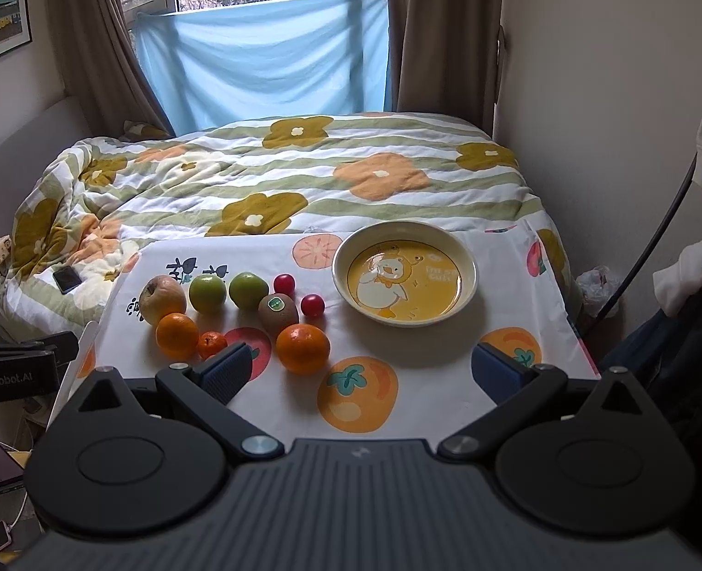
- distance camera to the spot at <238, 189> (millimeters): 1045
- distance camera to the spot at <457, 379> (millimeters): 385
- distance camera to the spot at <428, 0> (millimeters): 1056
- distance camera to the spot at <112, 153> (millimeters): 1219
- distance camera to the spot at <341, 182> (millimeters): 1013
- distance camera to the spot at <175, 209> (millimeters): 1006
